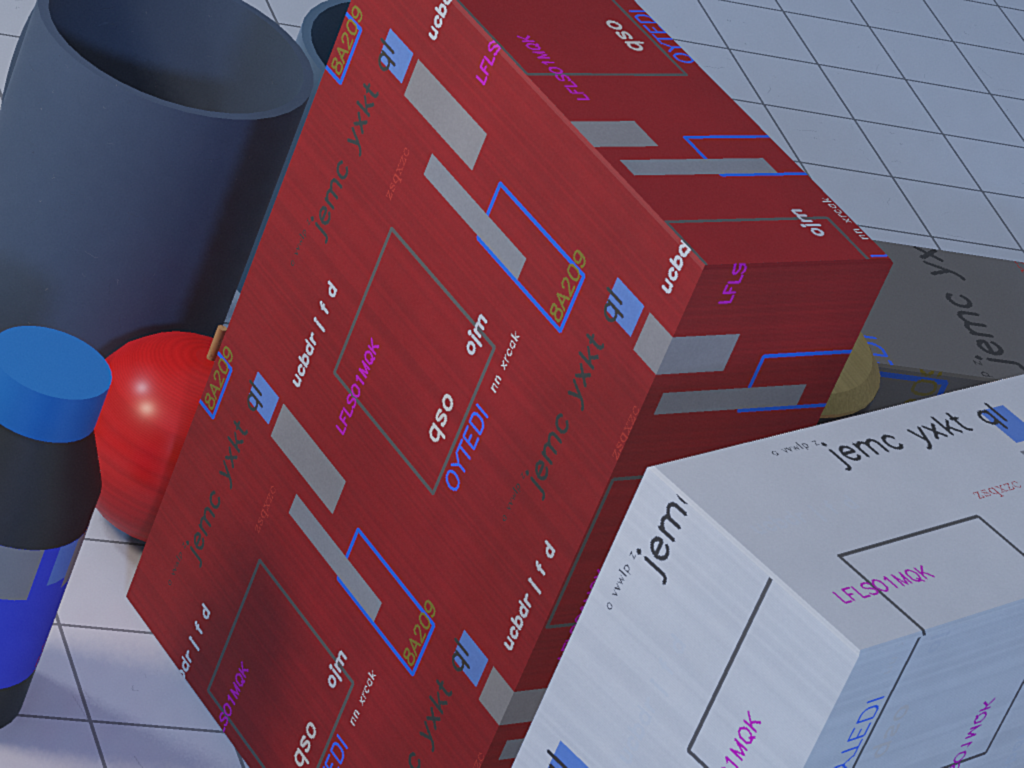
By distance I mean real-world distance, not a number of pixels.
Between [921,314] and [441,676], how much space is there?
1.001ft

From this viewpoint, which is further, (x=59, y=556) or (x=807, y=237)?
(x=59, y=556)

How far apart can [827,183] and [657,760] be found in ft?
2.100

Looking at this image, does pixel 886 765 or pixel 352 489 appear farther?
pixel 352 489

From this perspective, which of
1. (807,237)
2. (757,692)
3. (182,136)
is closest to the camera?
(757,692)

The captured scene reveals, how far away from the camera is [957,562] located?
2.658 feet

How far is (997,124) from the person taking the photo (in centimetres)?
152.1

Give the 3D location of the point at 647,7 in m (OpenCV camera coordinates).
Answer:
(0.051, -0.142, 1.497)

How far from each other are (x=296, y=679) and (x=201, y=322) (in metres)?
0.146

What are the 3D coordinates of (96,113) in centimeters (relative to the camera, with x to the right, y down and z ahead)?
(-11.2, -7.3, 106.5)

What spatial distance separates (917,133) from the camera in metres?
1.489

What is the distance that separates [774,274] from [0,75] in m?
0.457

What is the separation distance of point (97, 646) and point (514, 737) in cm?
14.9

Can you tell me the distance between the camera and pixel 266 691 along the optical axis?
39.96 inches

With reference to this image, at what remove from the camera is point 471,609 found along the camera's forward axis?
945mm

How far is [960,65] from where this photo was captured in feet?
5.103

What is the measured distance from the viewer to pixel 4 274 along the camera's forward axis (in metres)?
1.098

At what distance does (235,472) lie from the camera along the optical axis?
1.021m

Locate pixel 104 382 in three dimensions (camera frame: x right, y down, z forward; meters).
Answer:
(-0.099, 0.000, 0.960)

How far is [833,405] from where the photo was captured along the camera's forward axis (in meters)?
1.063

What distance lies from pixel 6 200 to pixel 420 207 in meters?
0.181

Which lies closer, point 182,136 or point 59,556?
point 59,556

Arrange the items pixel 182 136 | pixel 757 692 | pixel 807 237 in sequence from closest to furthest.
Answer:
pixel 757 692
pixel 807 237
pixel 182 136
